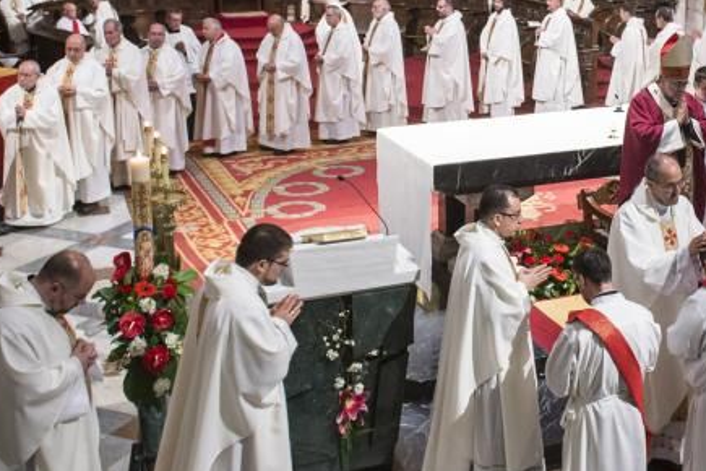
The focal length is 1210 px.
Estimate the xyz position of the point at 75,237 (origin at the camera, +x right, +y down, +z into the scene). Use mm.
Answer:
(-2505, 6, 11247)

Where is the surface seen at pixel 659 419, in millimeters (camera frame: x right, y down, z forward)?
(1688, 1010, 6642)

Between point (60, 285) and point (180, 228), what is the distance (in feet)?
21.2

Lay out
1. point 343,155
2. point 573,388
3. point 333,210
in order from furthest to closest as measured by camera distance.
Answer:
point 343,155 → point 333,210 → point 573,388

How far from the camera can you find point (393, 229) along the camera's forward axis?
9.49m

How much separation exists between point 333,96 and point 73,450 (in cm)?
1008

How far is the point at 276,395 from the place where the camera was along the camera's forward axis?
5209 millimetres

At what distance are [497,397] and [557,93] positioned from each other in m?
9.82

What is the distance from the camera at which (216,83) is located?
1383 centimetres

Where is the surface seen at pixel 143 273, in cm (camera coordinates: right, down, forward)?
(-99, 17, 587)

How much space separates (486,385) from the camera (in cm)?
591

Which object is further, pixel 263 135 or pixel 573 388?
pixel 263 135

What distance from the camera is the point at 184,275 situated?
5883mm

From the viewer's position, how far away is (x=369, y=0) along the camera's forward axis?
21.8 meters

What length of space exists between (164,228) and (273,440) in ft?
4.58

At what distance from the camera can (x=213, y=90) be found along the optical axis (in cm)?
1391

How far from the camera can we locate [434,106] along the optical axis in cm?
1543

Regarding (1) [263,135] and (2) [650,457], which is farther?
(1) [263,135]

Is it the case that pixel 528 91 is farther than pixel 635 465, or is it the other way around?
pixel 528 91

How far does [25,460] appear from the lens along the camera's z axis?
5.07 metres

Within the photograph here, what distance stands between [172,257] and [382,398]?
1280 millimetres

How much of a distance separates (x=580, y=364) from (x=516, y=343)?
627 mm

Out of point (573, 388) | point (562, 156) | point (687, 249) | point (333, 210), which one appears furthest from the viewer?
point (333, 210)
